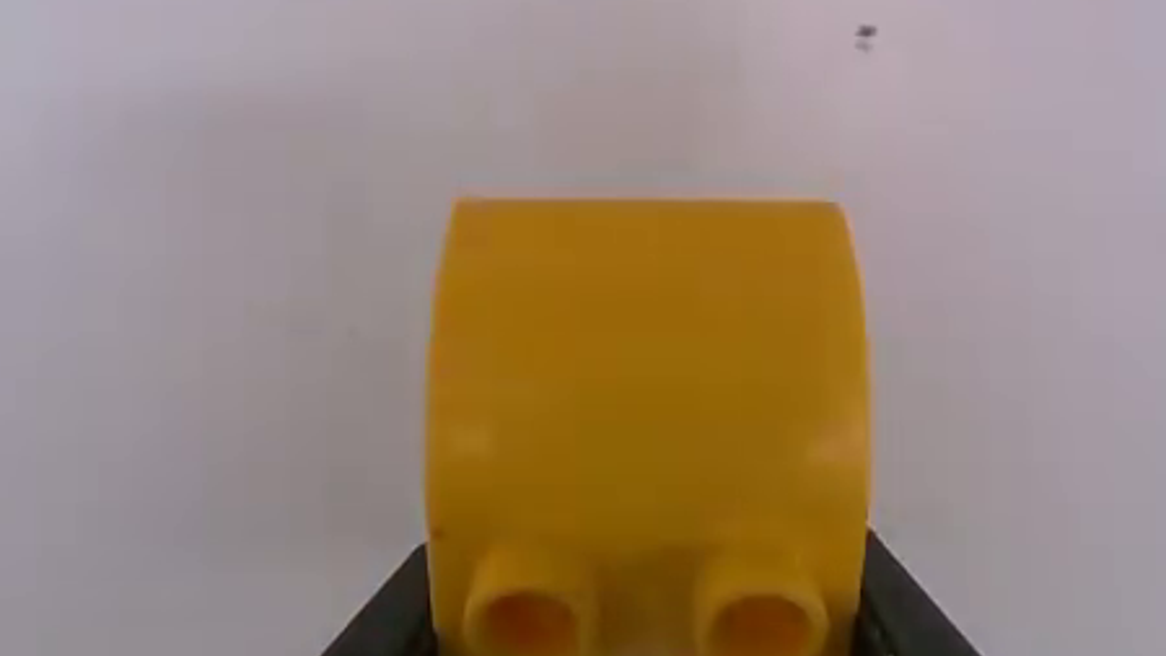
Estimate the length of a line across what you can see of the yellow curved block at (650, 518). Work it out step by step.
True size ≈ 3.2 cm
Edges: (428, 518), (866, 518)
Size in the image = 866 − 428 = 438 px
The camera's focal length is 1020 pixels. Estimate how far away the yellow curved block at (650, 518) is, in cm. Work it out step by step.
Distance = focal length × true size / size in the image = 1020 × 3.2 / 438 = 7.5 cm
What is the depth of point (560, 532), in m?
0.072
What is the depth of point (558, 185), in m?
0.133
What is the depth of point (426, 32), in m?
0.129
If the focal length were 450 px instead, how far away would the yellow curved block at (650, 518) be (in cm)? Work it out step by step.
Distance = focal length × true size / size in the image = 450 × 3.2 / 438 = 3.3 cm
